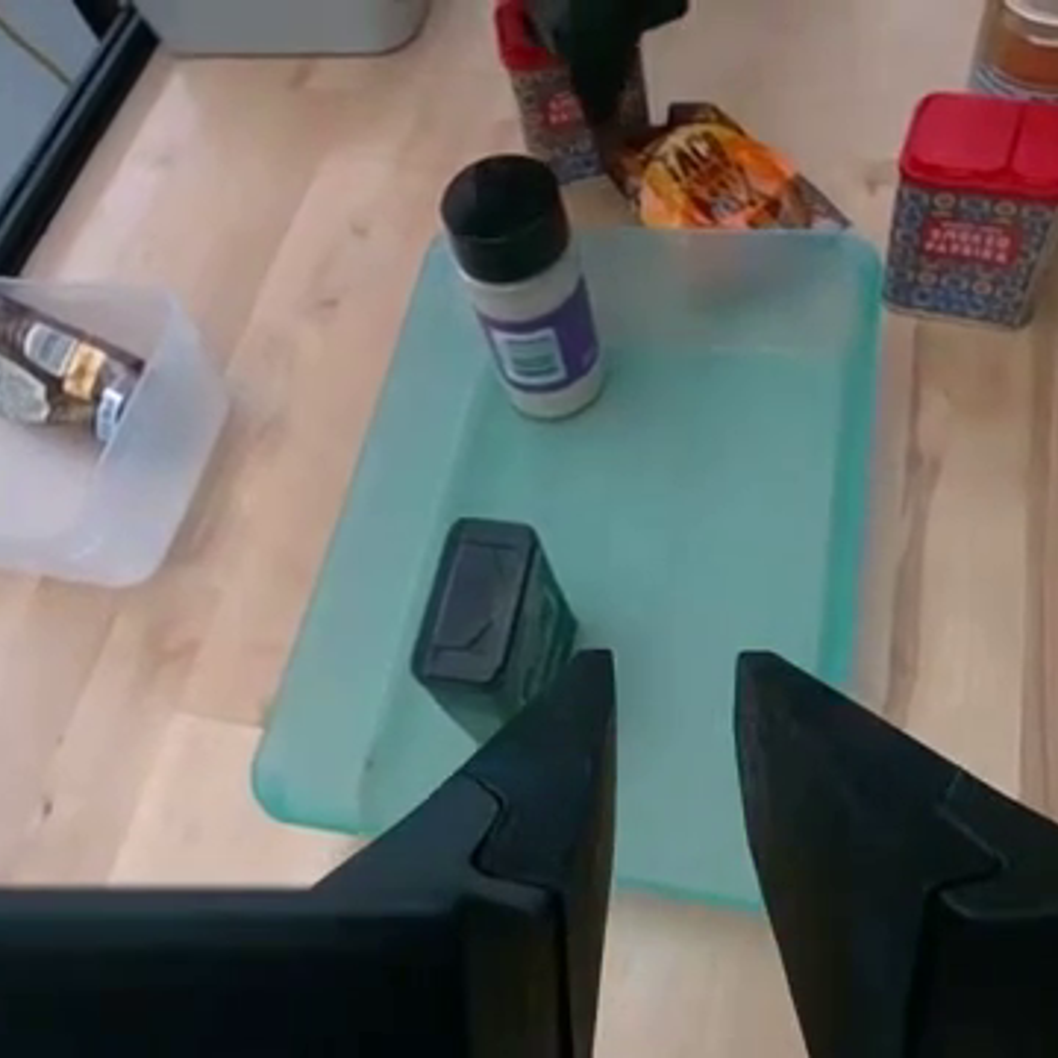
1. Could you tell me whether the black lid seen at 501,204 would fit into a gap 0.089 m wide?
Yes
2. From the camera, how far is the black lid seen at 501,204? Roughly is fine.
0.34 m
